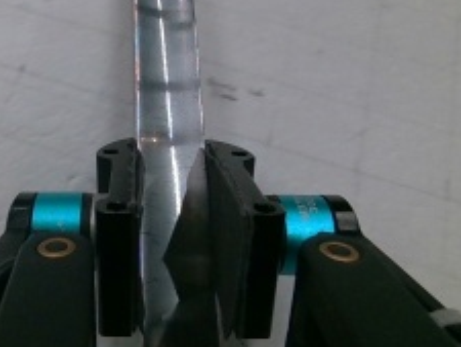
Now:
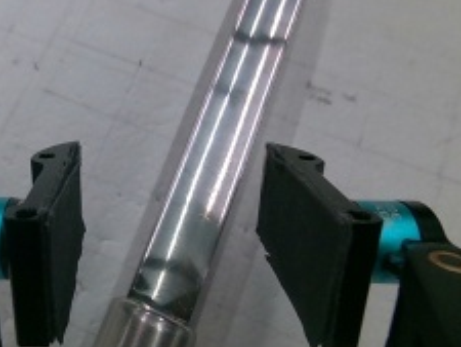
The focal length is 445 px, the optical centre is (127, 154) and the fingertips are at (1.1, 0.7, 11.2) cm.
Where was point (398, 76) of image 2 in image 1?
[305, 67]
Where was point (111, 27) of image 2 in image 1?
out of view
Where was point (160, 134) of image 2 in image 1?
[46, 146]
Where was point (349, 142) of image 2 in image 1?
[259, 140]
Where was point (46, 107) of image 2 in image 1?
out of view
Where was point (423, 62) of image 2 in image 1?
[330, 51]
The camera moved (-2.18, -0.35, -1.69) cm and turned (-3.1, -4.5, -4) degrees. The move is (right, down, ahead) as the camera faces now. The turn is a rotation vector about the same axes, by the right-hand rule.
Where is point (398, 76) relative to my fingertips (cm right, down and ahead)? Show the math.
Match in image 1: (305, 67)
Lens distortion: small
Corrected for the turn = (305, 67) rotated by (3.1, 4.5, 4) degrees = (356, 53)
Parallax in x = 356 - 398 = -42 px
Pixels from centre = 356 - 127 = 229 px
Depth = (focal length × move right - pixels from centre × move ahead) / parallax = (445 × (-2.18) - 229 × (-1.69)) / (-42) = (-970.1 - (-387.01)) / (-42) = -583.09 / (-42) = 13.9 cm
Right of the camera = (x - centre x) × depth / focal length = (398 - 127) × 13.9 / 445 = 8.5 cm
Down from the camera = (y - centre y) × depth / focal length = (76 - 154) × 13.9 / 445 = -2.4 cm
From the fingertips = (right, down, depth) - fingertips = (8.5, -2.4, 13.9) - (1.1, 0.7, 11.2) = (7.4, -3.1, 2.7) cm
Would the fingertips close on that exact spot? no
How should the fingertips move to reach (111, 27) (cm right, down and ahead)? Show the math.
Match in image 1: out of view, so can't triangulate
Depth ≈ 14.7 cm
Right of the camera = (x - centre x) × depth / focal length = (111 - 127) × 14.7 / 445 = -0.5 cm
Down from the camera = (y - centre y) × depth / focal length = (27 - 154) × 14.7 / 445 = -4.2 cm
From the fingertips = (right, down, depth) - fingertips = (-0.5, -4.2, 14.7) - (1.1, 0.7, 11.2) = (-1.6, -4.9, 3.5) cm
Would the fingertips close on that exact spot? no
